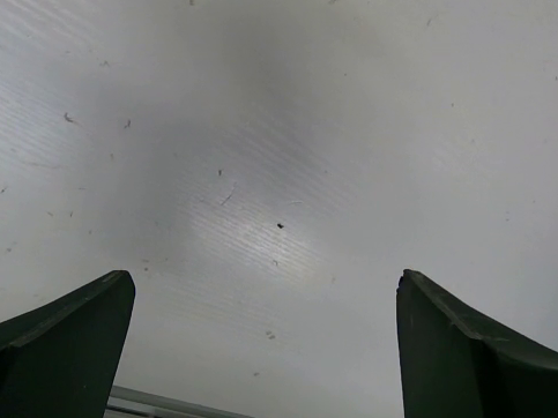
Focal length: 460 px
Q1. Check which of pixel (x=440, y=356) and pixel (x=168, y=380) is farther from the camera.
A1. Pixel (x=168, y=380).

Q2. depth of pixel (x=506, y=231)
A2. About 31.6 cm.

Q3. How far would I have to move to get from pixel (x=168, y=380) to pixel (x=440, y=356) in a straight line?
A3. About 25.5 cm.

Q4. which one closer to camera, pixel (x=151, y=162) or pixel (x=328, y=282)?
A4. Pixel (x=151, y=162).

Q5. Taking depth into account, what's the distance between pixel (x=151, y=162) and pixel (x=239, y=289)?
A5. About 10.1 cm.

